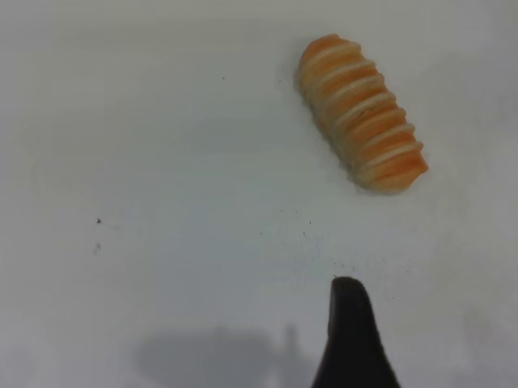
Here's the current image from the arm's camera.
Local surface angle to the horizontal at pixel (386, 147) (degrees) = 5
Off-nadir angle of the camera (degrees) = 17
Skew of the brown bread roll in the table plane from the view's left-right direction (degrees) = 63
